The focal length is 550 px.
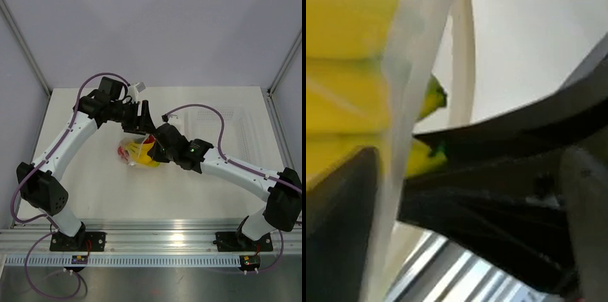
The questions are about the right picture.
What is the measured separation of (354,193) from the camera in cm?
12.2

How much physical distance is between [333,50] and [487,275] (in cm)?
37.0

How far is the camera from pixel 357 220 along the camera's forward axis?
126mm

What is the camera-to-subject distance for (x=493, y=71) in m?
0.470

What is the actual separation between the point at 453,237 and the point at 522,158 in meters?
0.043

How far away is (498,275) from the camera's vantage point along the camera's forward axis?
533 mm

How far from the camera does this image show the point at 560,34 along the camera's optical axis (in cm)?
51.1

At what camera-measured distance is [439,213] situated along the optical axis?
0.209 metres

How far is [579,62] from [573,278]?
1.207ft

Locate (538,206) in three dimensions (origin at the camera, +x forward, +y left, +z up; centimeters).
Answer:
(18.9, -2.8, -1.9)

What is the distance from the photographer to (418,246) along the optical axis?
0.469m

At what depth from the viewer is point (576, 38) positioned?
52.5 cm

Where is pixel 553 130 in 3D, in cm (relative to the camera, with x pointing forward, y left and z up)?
(18.5, -3.3, 0.7)

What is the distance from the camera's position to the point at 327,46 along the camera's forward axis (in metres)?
0.194

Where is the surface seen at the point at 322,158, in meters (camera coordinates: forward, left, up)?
(0.187, 0.045, -0.002)
